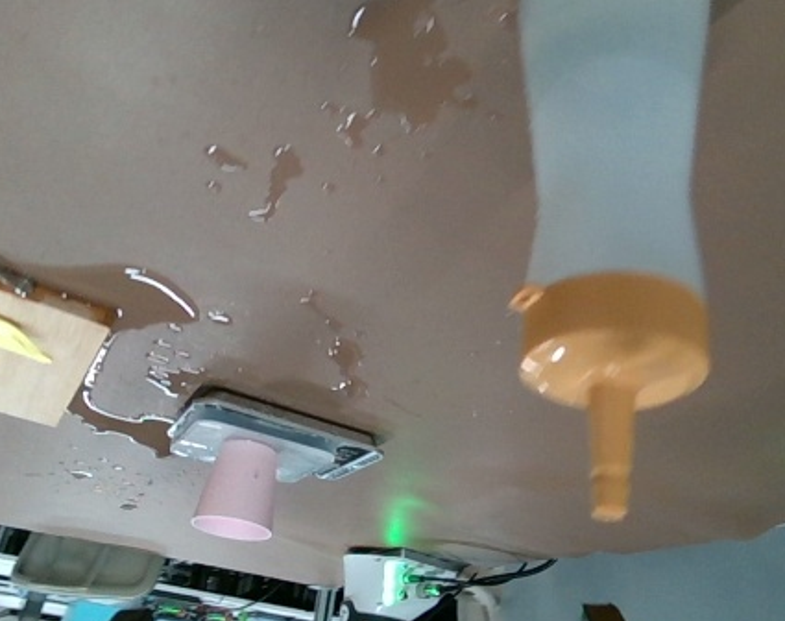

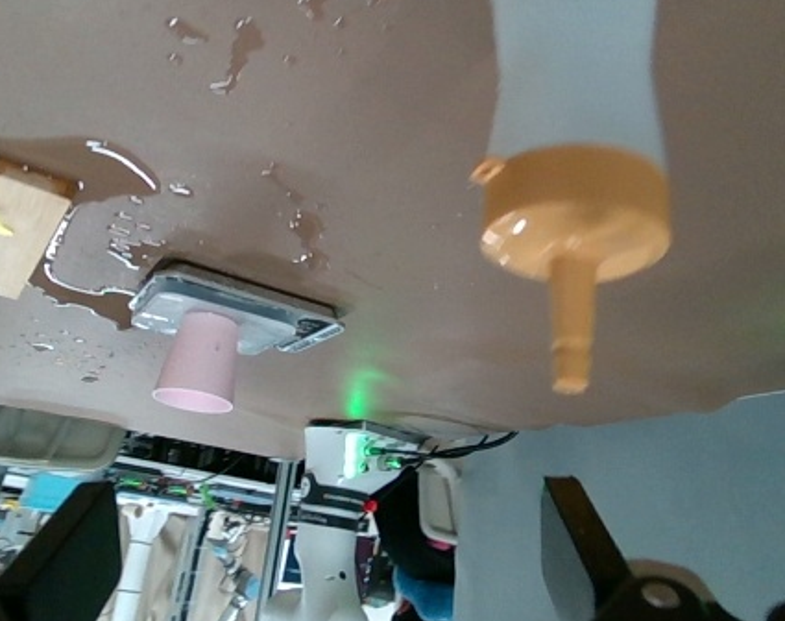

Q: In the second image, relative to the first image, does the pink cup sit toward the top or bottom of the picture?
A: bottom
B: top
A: B: top
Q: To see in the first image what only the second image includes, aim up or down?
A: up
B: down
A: B: down
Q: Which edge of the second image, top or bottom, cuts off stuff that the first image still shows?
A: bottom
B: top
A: B: top
